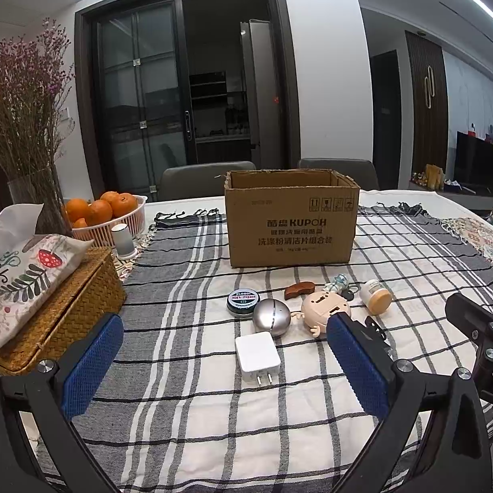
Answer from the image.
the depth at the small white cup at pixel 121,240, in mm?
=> 510 mm
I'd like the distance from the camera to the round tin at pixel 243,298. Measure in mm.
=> 355 mm
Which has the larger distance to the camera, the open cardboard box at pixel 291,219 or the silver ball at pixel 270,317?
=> the open cardboard box
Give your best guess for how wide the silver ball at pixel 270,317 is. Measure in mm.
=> 50 mm
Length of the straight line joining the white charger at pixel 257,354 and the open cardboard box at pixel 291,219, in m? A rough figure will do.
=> 0.23 m
